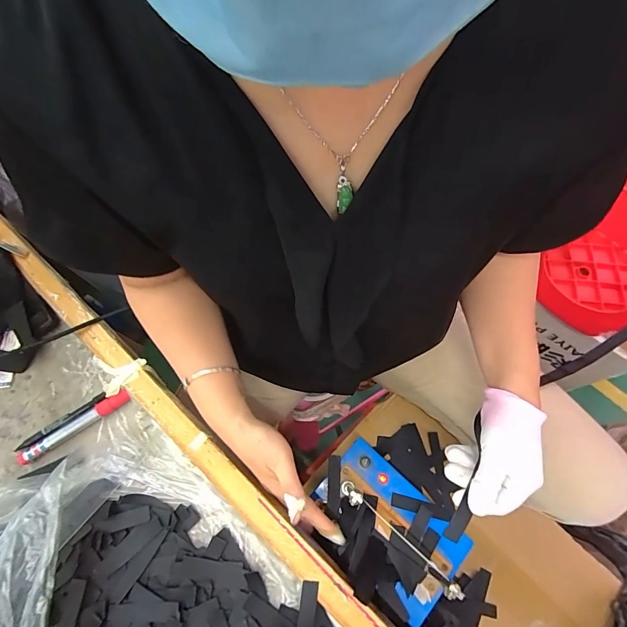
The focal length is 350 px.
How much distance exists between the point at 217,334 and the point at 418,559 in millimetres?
341

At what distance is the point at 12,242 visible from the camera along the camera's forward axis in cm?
49.8

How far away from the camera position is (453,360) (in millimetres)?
488

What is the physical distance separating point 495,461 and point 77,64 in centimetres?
42.4

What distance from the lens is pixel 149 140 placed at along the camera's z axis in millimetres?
191

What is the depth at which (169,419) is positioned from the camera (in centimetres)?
39.6

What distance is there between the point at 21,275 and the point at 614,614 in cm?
92.2

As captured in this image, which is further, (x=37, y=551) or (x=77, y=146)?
(x=37, y=551)

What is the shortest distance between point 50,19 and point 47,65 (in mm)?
18

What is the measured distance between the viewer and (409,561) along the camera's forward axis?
39.2 centimetres

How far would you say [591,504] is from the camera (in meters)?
0.432

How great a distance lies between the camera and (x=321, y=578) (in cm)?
32.7

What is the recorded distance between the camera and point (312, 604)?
322 millimetres

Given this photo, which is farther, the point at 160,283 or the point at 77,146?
the point at 160,283

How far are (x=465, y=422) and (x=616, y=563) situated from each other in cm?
33.4

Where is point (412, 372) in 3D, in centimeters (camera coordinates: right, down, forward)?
(14.8, 8.8, 53.0)

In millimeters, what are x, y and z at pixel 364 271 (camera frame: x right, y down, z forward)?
(37, -30, 258)

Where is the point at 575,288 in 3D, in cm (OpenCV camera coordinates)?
(62.6, -5.8, 85.4)

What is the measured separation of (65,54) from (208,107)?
6.6 centimetres

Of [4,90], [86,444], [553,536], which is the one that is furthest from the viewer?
[553,536]

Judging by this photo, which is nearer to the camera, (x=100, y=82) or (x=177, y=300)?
(x=100, y=82)

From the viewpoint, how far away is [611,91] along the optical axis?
0.682 feet

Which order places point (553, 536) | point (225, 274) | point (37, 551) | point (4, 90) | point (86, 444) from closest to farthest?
point (4, 90)
point (225, 274)
point (37, 551)
point (86, 444)
point (553, 536)
